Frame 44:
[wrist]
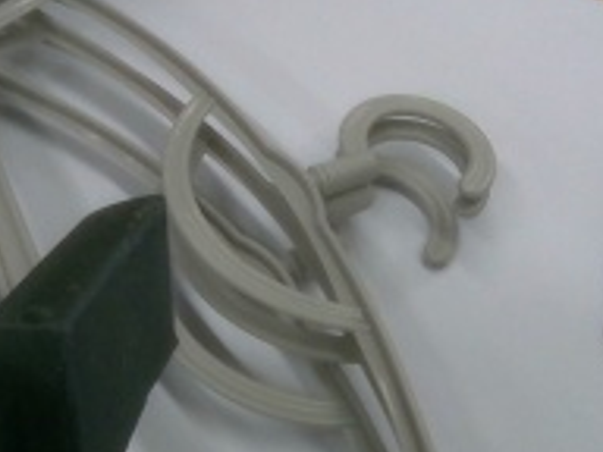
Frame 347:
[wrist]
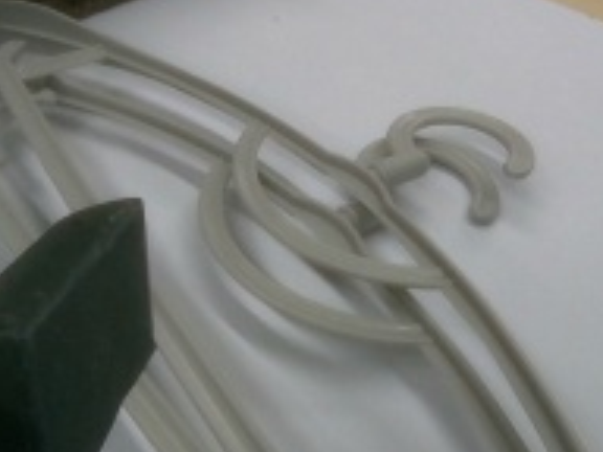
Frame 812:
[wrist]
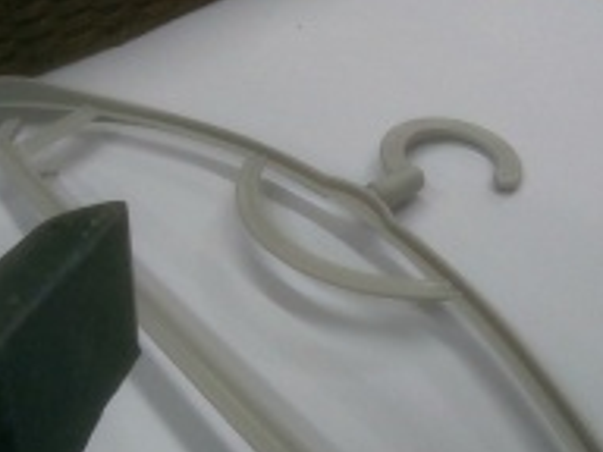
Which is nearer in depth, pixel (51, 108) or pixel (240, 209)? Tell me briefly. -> It looks like pixel (240, 209) is nearer.
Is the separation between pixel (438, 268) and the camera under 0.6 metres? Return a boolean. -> true
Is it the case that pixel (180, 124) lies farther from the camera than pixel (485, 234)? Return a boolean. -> true
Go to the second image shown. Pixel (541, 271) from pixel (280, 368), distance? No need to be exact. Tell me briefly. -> Approximately 0.11 metres.
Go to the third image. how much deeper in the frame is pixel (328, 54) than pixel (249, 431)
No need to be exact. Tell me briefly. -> Looks like 0.19 metres.
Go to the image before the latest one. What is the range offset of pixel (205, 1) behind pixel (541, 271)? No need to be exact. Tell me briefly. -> 0.16 metres farther.
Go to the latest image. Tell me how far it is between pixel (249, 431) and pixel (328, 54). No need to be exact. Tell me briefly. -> Straight line: 0.25 metres.
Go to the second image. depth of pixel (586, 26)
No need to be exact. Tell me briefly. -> Roughly 0.42 metres from the viewpoint.
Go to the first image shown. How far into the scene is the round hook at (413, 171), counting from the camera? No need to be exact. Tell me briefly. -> 0.29 metres or so.
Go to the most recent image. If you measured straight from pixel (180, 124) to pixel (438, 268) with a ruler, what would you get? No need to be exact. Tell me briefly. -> It's about 0.15 metres.
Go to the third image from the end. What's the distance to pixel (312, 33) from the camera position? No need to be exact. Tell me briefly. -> That's 0.36 metres.
